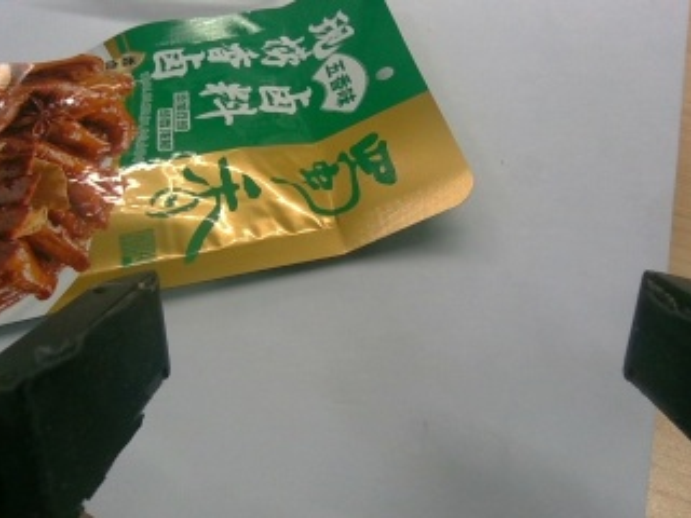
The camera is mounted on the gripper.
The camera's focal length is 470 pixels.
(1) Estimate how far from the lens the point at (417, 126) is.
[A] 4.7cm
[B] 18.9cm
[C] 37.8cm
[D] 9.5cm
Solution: [B] 18.9cm
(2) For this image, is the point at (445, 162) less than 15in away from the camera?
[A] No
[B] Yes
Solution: [B] Yes
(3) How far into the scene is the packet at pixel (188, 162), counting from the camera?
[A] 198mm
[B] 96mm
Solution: [A] 198mm
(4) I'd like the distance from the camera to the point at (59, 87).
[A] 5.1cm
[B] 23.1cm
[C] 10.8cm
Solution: [B] 23.1cm
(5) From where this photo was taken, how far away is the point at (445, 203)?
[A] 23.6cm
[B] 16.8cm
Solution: [B] 16.8cm
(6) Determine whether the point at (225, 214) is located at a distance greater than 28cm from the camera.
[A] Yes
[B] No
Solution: [B] No
